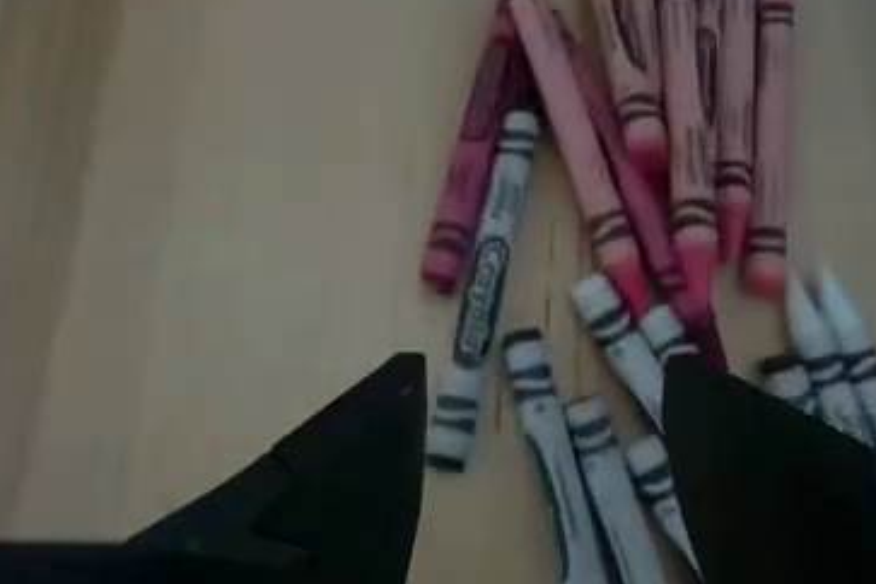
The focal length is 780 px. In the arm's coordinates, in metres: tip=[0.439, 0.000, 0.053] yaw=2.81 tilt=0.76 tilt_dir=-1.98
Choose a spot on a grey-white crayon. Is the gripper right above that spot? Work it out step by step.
Grey-white crayon: pixel (462, 392)
Spot straight below the gripper: (512, 456)
Error right in the image ≈ -0.011 m
Error up in the image ≈ 0.012 m
Image right, in the arm's axes = (cos(yaw), sin(yaw)) = (cos(2.81), sin(2.81)) = (-0.946, 0.326)
Image up, in the arm's axes = (-sin(yaw), cos(yaw)) = (-0.326, -0.946)
Move = error right × image right + error up × image up = -0.011 × (-0.946, 0.326) + 0.012 × (-0.326, -0.946) = (0.006, -0.015) m
Goal = tip + move = (0.439, 0.000) + (0.006, -0.015) = (0.445, -0.015) m
Length of the move = √(0.006² + (-0.015)²) = 0.016 m
Lined up (within 0.02 m)? 0.016 < 0.02, so yes
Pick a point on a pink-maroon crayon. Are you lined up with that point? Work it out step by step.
Pink-maroon crayon: pixel (505, 68)
Spot straight below the gripper: (512, 456)
Error right in the image ≈ -0.002 m
Error up in the image ≈ 0.086 m
Image right, in the arm's axes = (cos(yaw), sin(yaw)) = (cos(2.81), sin(2.81)) = (-0.946, 0.326)
Image up, in the arm's axes = (-sin(yaw), cos(yaw)) = (-0.326, -0.946)
Move = error right × image right + error up × image up = -0.002 × (-0.946, 0.326) + 0.086 × (-0.326, -0.946) = (-0.026, -0.082) m
Goal = tip + move = (0.439, 0.000) + (-0.026, -0.082) = (0.413, -0.082) m
Length of the move = √((-0.026)² + (-0.082)²) = 0.086 m
Lined up (within 0.02 m)? 0.086 ≥ 0.02, so no
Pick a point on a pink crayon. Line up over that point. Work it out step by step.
Pink crayon: pixel (611, 240)
Spot straight below the gripper: (512, 456)
Error right in the image ≈ 0.021 m
Error up in the image ≈ 0.044 m
Image right, in the arm's axes = (cos(yaw), sin(yaw)) = (cos(2.81), sin(2.81)) = (-0.946, 0.326)
Image up, in the arm's axes = (-sin(yaw), cos(yaw)) = (-0.326, -0.946)
Move = error right × image right + error up × image up = 0.021 × (-0.946, 0.326) + 0.044 × (-0.326, -0.946) = (-0.034, -0.035) m
Goal = tip + move = (0.439, 0.000) + (-0.034, -0.035) = (0.405, -0.035) m
Length of the move = √((-0.034)² + (-0.035)²) = 0.049 m
Lined up before the move (within 0.02 m)? 0.049 ≥ 0.02, so no
